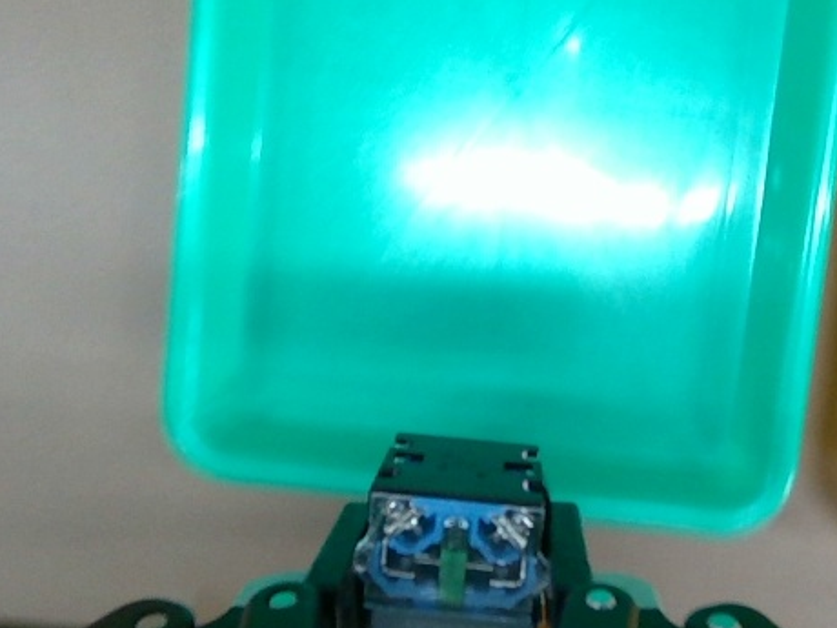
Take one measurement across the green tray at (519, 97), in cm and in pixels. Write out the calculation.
True size ≈ 24.9 cm
Edges: (184, 146), (834, 194)
Apparent size = √((834 − 184)² + (194 − 146)²) = 652 px
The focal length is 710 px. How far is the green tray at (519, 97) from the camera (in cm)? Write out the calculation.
Depth = focal length × true size / apparent size = 710 × 24.9 / 652 = 27.1 cm
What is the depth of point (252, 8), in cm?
28.1
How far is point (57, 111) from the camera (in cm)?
29.2
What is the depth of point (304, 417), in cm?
29.9
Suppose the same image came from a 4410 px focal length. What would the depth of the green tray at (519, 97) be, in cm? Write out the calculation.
Depth = focal length × true size / apparent size = 4410 × 24.9 / 652 = 168.4 cm
